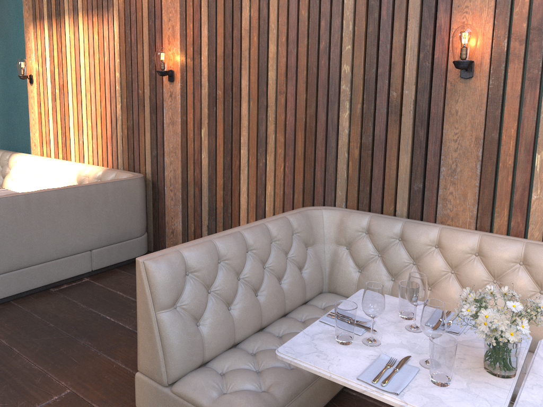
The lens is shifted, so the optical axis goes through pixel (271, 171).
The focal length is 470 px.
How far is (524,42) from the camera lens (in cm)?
271

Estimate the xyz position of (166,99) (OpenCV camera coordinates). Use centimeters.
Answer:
(-103, -72, 463)

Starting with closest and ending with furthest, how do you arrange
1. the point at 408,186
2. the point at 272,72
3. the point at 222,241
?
the point at 222,241, the point at 408,186, the point at 272,72

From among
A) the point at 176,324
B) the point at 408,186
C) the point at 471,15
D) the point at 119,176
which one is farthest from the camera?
the point at 119,176

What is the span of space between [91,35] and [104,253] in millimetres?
2489

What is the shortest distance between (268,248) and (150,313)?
877 millimetres

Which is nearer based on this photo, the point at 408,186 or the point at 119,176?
the point at 408,186

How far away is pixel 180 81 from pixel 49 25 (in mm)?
2443

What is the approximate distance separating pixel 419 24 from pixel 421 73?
1.06ft

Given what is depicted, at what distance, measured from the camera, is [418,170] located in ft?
10.4

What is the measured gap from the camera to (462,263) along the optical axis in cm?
284

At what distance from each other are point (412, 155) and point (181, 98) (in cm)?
230

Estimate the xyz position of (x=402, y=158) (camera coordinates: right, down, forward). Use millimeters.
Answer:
(900, -91, 3230)

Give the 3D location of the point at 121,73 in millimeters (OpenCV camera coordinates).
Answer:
(-1603, -1051, 5004)

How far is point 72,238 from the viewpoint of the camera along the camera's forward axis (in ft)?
13.5

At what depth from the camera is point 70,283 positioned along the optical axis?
413 cm

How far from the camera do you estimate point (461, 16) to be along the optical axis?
9.56 ft

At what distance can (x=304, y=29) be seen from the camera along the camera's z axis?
3.59 metres

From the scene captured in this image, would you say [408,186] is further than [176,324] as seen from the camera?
Yes

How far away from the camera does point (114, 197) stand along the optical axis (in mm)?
4410

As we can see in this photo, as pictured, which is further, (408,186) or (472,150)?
(408,186)

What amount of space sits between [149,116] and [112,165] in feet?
2.88

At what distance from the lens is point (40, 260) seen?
389cm
